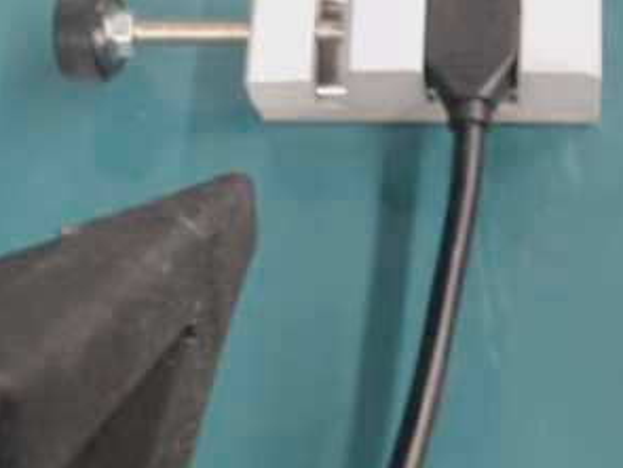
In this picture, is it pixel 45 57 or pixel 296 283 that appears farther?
pixel 45 57

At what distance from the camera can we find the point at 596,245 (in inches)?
9.59

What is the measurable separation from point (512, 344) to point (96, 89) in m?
0.097

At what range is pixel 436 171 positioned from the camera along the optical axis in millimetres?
253

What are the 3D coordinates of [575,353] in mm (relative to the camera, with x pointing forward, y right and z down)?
(237, 47, 21)

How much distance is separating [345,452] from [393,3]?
8.0cm

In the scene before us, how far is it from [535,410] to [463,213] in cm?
3.7

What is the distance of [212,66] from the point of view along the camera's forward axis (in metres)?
0.267

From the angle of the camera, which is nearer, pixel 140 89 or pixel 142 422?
pixel 142 422

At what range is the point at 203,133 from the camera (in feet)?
0.860

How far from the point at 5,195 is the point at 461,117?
9.1 cm

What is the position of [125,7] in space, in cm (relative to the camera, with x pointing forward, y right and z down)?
(25.7, -3.5, -4.3)

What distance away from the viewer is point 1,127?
0.882 ft

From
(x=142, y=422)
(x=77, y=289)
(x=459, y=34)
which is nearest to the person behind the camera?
(x=77, y=289)

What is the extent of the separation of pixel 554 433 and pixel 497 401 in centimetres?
1.1

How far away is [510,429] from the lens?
23.4 centimetres

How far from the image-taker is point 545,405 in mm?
235

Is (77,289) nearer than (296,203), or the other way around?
(77,289)

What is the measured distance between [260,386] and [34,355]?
15.6cm

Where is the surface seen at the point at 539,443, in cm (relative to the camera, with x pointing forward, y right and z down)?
(23.3, 3.9, 3.6)

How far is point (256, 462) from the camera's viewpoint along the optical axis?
0.782ft

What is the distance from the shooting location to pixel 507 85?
23.5cm

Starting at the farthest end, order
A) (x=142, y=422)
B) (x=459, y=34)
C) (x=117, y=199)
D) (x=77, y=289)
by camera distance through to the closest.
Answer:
(x=117, y=199)
(x=459, y=34)
(x=142, y=422)
(x=77, y=289)
